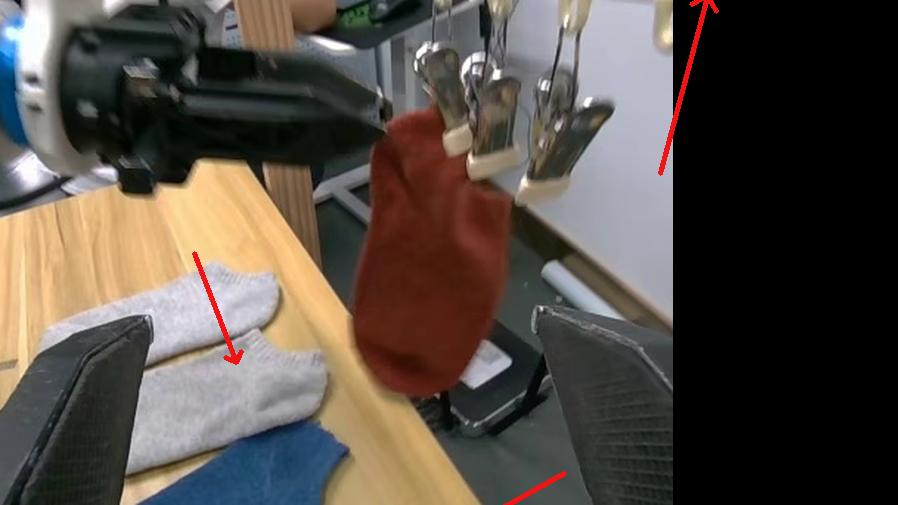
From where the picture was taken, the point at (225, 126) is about 0.20 metres away.
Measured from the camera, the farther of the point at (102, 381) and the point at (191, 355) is the point at (191, 355).
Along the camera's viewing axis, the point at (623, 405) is 0.08 metres out.
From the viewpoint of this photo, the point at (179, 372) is 0.40 metres away.
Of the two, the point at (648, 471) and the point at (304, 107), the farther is the point at (304, 107).
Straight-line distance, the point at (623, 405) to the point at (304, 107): 0.15 metres.
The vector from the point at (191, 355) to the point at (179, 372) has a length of 0.03 metres.
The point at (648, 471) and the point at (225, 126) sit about 0.17 metres from each other.
